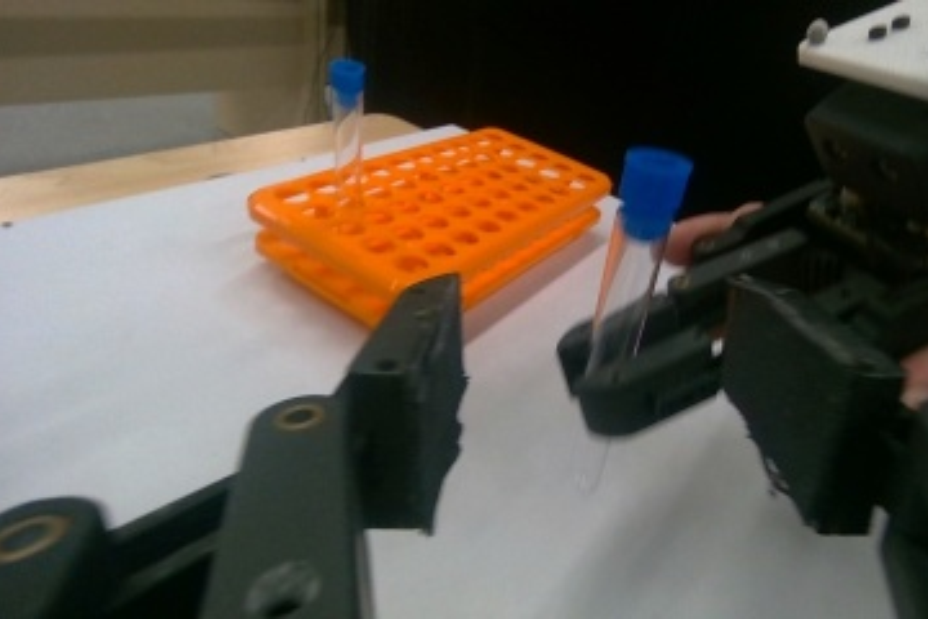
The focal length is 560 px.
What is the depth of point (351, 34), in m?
1.348
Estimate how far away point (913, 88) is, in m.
0.147
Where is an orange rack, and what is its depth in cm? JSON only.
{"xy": [473, 202], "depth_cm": 36.3}
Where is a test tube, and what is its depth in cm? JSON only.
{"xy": [346, 70], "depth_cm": 27.2}
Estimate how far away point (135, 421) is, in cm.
23.2
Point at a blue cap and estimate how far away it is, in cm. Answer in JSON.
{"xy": [653, 168], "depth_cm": 13.0}
